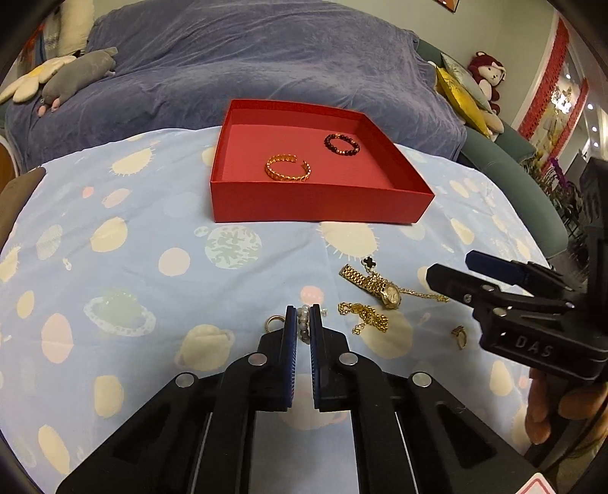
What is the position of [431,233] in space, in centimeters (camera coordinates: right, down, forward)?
(16.7, -2.9, 28.2)

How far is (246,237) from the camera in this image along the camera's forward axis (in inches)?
8.34

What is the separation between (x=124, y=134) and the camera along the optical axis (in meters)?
0.549

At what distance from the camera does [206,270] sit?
183 mm

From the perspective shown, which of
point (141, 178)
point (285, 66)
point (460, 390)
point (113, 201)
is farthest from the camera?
point (285, 66)

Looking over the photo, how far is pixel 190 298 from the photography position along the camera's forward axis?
0.544ft

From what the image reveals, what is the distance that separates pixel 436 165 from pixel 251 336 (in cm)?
50.1

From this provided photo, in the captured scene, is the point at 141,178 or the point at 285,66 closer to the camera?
the point at 141,178

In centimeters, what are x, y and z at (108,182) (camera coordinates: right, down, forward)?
(-25.5, -9.5, 21.5)

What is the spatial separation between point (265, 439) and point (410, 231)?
0.871ft

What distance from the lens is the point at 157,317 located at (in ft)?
0.487

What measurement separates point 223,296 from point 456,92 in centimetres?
157.7

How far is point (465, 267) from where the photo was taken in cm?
25.8

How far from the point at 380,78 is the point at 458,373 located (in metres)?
1.266

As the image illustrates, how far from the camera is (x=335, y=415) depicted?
135mm

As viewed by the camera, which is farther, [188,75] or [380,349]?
[188,75]

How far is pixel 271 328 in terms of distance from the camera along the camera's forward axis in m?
0.167
